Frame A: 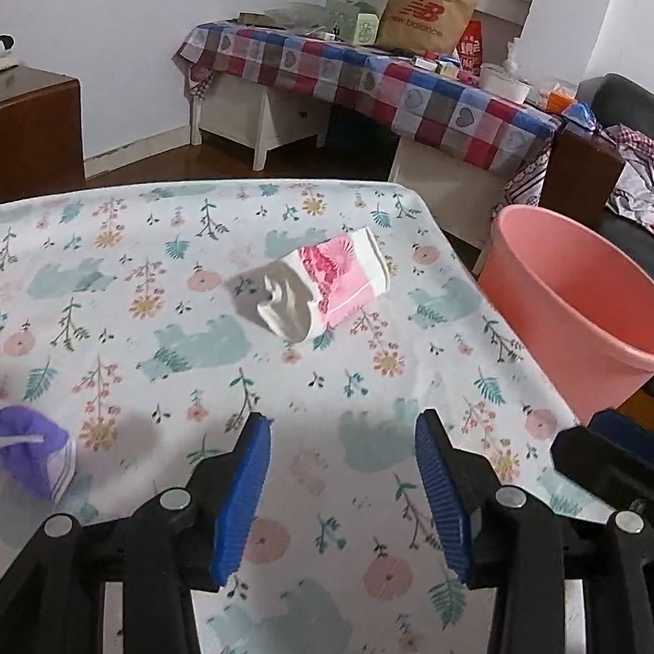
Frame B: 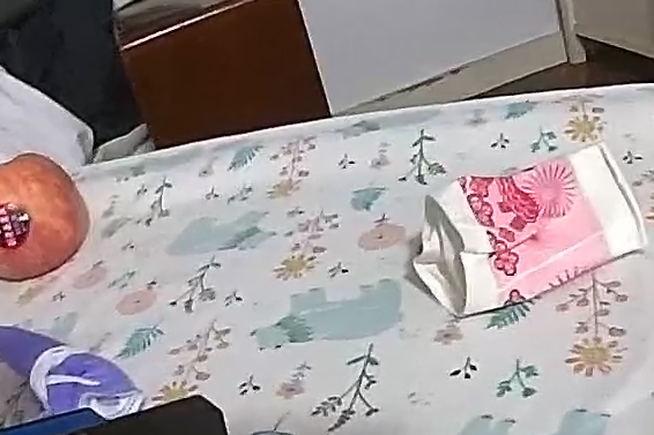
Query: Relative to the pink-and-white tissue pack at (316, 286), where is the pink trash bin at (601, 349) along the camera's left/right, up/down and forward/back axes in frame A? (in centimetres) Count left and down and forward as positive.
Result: (-19.7, 4.0, 1.3)
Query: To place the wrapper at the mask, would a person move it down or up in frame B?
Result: down
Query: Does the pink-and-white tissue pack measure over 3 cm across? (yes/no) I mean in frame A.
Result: Yes.
